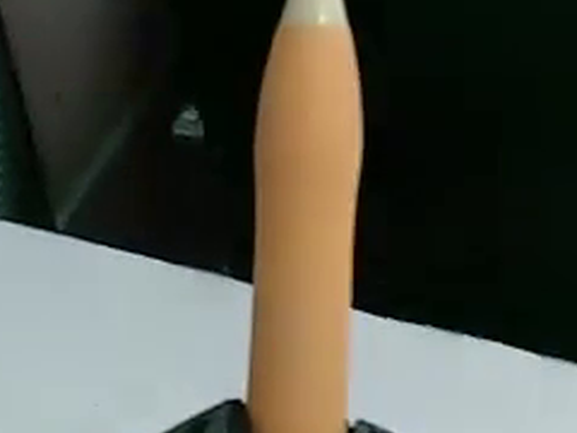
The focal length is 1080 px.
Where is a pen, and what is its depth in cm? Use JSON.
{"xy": [304, 215], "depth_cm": 12.8}
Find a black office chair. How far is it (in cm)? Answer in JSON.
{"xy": [551, 46], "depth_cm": 73.2}
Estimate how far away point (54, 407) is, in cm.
53.7
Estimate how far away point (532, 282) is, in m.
0.89
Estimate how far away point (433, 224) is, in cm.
87.6
